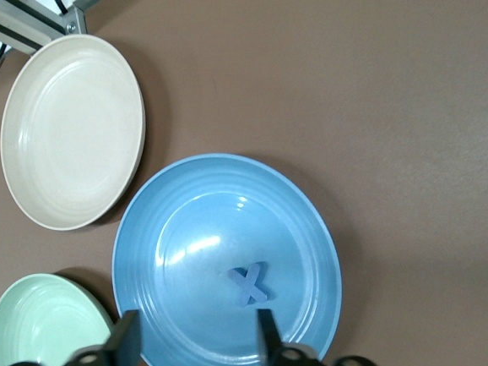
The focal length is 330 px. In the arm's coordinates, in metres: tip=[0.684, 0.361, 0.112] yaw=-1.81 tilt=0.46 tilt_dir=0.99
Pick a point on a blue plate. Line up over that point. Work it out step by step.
Blue plate: pixel (220, 240)
Going straight down, the gripper lands at: (262, 282)
Gap right in the picture ≈ -0.036 m
Gap up in the picture ≈ 0.032 m
Picture right, in the arm's axes = (cos(yaw), sin(yaw)) = (cos(-1.81), sin(-1.81)) = (-0.237, -0.972)
Picture up, in the arm's axes = (-sin(yaw), cos(yaw)) = (0.972, -0.237)
Move = gap right * picture right + gap up * picture up = -0.036 * (-0.237, -0.972) + 0.032 * (0.972, -0.237) = (0.040, 0.027) m
Goal = tip + move = (0.684, 0.361) + (0.040, 0.027) = (0.724, 0.388) m
Distance to move = sqrt(0.040^2 + 0.027^2) = 0.048 m
Lined up already (within 0.02 m)? 0.048 >= 0.02, so no
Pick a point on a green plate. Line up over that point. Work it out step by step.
Green plate: pixel (46, 317)
Going straight down, the gripper lands at: (262, 282)
Gap right in the picture ≈ -0.252 m
Gap up in the picture ≈ -0.058 m
Picture right, in the arm's axes = (cos(yaw), sin(yaw)) = (cos(-1.81), sin(-1.81)) = (-0.237, -0.972)
Picture up, in the arm's axes = (-sin(yaw), cos(yaw)) = (0.972, -0.237)
Move = gap right * picture right + gap up * picture up = -0.252 * (-0.237, -0.972) + (-0.058) * (0.972, -0.237) = (0.003, 0.259) m
Goal = tip + move = (0.684, 0.361) + (0.003, 0.259) = (0.687, 0.620) m
Distance to move = sqrt(0.003^2 + 0.259^2) = 0.259 m
Lined up already (within 0.02 m)? 0.259 >= 0.02, so no
